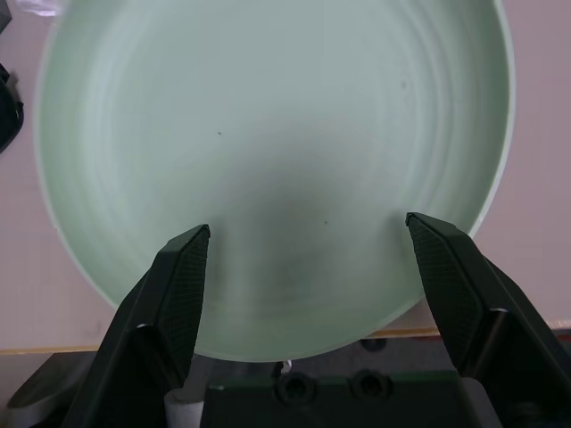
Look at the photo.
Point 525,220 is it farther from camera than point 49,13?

no

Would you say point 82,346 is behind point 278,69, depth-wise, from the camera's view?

yes

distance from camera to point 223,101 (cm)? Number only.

18.2

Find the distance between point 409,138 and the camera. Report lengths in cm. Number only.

14.6

